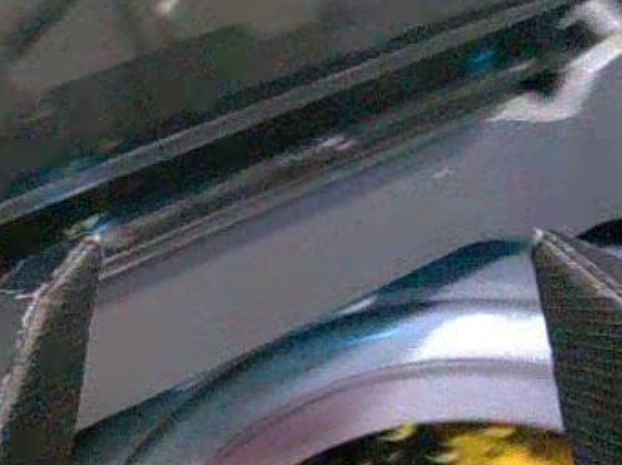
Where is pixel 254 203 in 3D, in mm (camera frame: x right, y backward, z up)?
(-20, -255, 10)

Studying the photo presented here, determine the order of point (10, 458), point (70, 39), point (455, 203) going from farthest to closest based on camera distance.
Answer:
point (455, 203)
point (70, 39)
point (10, 458)

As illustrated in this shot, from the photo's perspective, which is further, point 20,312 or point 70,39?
point 70,39

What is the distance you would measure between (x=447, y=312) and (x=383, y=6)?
0.557ft

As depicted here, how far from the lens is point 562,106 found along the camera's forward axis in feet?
0.943

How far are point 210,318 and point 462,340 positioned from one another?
178 mm

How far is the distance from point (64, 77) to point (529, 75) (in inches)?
7.09

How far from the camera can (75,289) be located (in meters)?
0.093

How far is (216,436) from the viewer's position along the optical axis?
0.390 metres

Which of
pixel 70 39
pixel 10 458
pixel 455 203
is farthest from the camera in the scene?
pixel 455 203

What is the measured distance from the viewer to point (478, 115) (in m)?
0.286

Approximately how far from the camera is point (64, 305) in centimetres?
8.8

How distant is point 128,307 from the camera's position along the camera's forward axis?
0.782 ft

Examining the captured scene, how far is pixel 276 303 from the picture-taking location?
26.4 cm

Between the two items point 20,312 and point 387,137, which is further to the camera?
point 387,137

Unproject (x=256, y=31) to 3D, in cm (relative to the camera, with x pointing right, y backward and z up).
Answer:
(-1.9, -25.7, 7.1)

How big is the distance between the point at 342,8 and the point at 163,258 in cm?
11.1

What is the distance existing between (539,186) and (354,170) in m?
0.078

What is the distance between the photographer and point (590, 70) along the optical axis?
28.8cm

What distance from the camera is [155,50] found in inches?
9.55

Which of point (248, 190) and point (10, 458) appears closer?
point (10, 458)

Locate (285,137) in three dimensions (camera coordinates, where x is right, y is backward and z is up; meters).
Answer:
(-0.010, -0.273, 0.035)

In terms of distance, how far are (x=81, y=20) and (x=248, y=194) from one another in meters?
0.081
